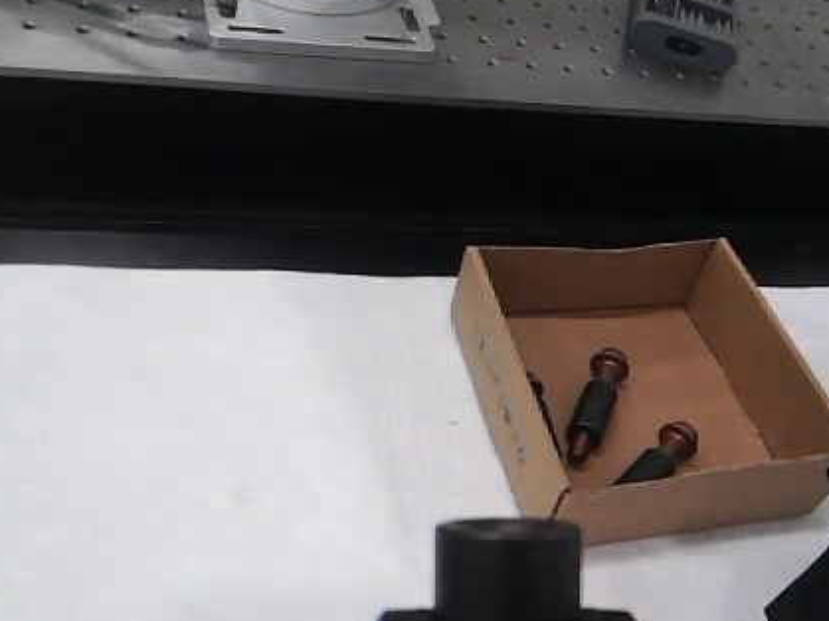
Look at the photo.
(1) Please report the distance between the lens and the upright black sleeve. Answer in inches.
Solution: 4.2
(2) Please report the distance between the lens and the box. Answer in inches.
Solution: 16.8
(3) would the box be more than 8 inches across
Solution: No
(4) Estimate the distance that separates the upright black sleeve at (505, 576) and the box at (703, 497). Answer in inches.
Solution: 13.1
